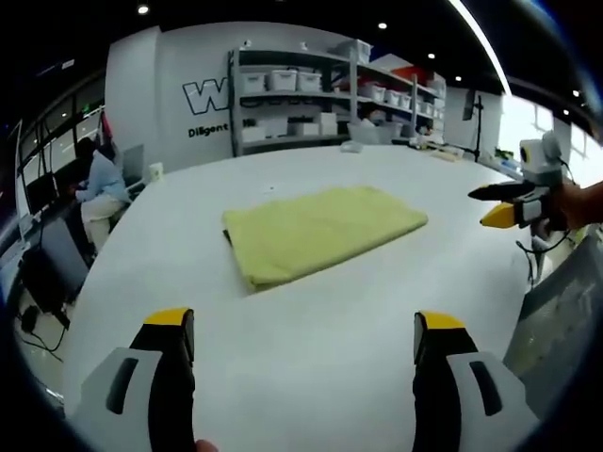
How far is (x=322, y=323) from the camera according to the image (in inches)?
7.46

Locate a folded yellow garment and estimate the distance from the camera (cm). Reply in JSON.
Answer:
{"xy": [315, 231], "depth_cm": 33.3}

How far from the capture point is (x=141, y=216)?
16.58 inches

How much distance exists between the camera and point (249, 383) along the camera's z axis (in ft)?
0.426

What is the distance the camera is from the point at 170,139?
75.35 inches

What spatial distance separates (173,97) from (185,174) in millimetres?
1965

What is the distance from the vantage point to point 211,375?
13.1 cm

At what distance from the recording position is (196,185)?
60.5cm

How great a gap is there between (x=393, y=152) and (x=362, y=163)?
0.509m

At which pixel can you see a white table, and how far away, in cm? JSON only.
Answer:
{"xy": [310, 376], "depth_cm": 13.9}

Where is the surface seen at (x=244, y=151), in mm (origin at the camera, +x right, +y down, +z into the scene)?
(-788, -964, 2390)

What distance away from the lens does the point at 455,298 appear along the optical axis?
0.636 ft

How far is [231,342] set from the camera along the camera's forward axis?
0.548 ft

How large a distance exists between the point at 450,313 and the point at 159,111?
112.68 inches

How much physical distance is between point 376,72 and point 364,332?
3429 mm

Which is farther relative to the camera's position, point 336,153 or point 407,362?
point 336,153

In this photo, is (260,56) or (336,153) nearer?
(336,153)

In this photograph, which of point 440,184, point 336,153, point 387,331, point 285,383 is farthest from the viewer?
point 336,153

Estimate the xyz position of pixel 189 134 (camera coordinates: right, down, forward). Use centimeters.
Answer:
(-145.3, -115.0, 202.9)
